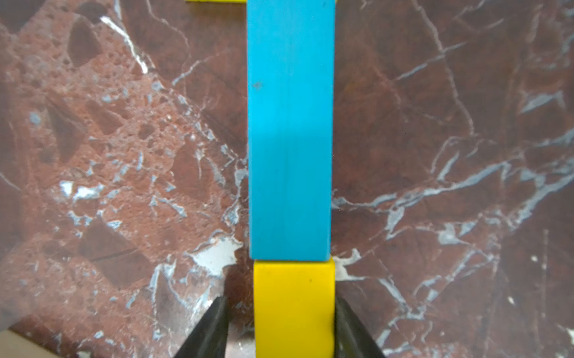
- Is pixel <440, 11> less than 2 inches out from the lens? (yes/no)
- no
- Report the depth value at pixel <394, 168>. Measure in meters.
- Somewhere near 0.094 meters.
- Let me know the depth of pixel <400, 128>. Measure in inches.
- Maybe 3.6 inches.
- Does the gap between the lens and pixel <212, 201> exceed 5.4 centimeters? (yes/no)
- yes
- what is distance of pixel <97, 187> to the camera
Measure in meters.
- Its depth is about 0.094 meters.
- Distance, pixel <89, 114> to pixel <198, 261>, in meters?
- Around 0.075 meters.
